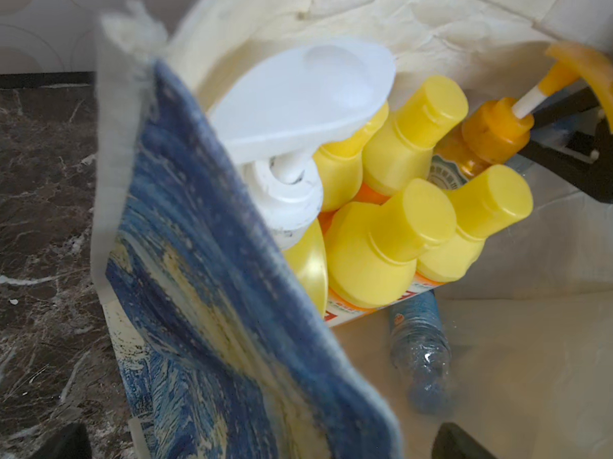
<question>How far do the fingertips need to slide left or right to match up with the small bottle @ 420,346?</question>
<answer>right 14.4 cm</answer>
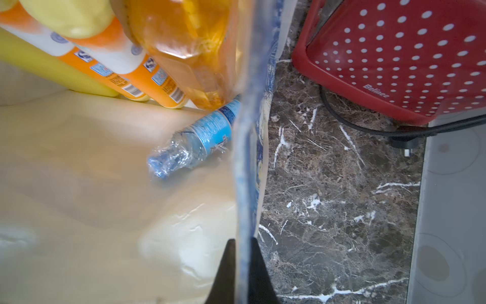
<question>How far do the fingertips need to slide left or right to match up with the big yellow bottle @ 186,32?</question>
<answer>left 4.0 cm</answer>
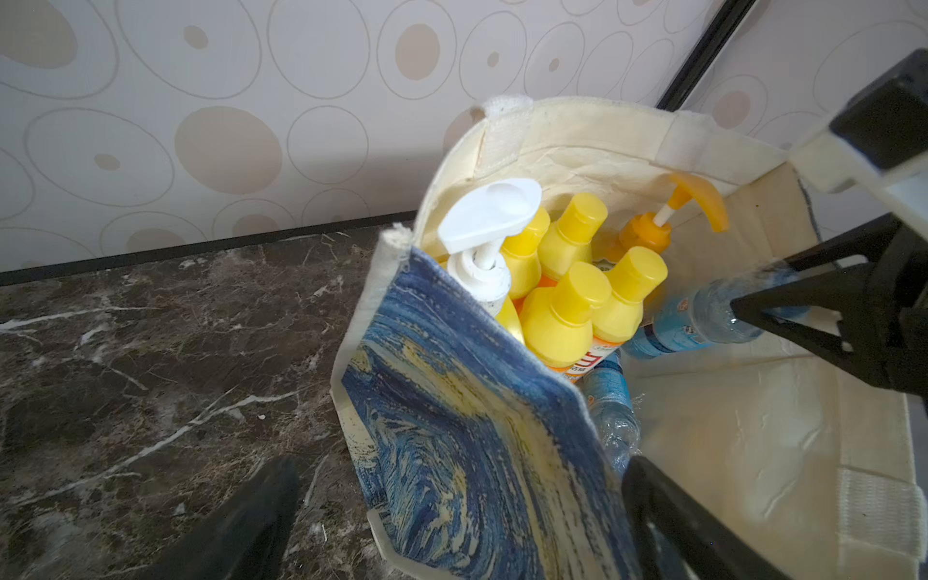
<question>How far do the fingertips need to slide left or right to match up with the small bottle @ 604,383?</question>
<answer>right 16.1 cm</answer>
